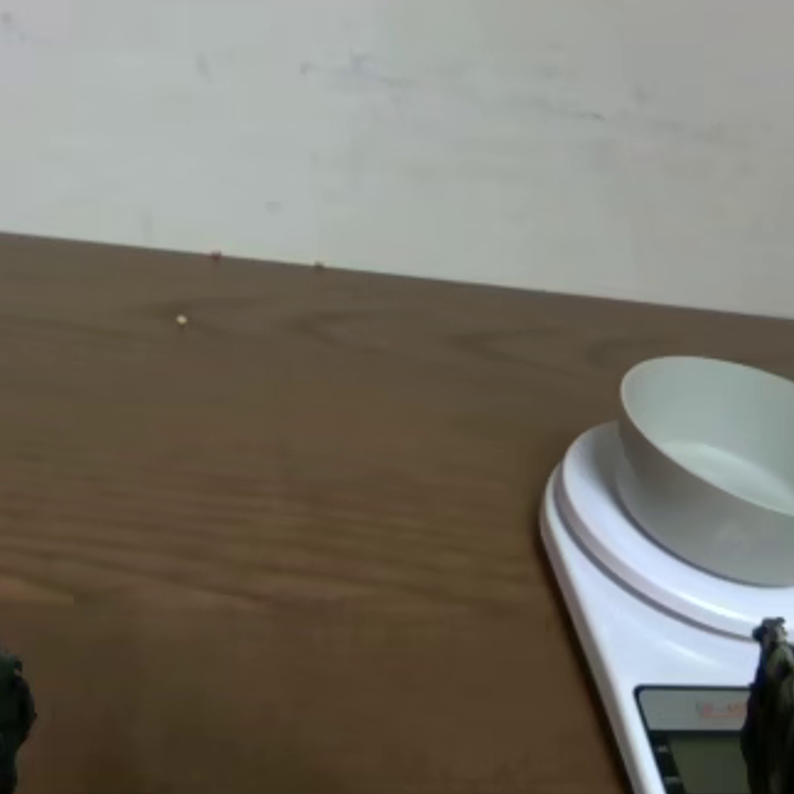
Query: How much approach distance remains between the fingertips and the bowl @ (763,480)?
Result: 25.3 cm
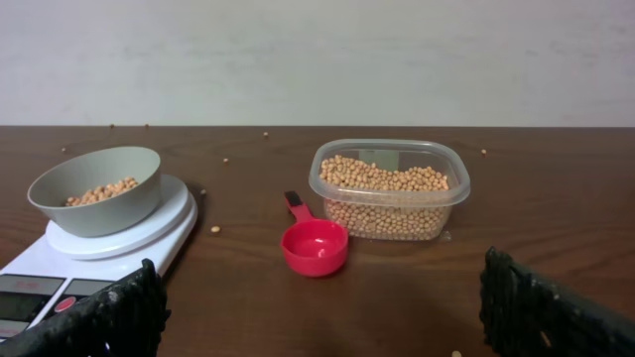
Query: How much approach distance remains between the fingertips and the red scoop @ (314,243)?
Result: 20.3 cm
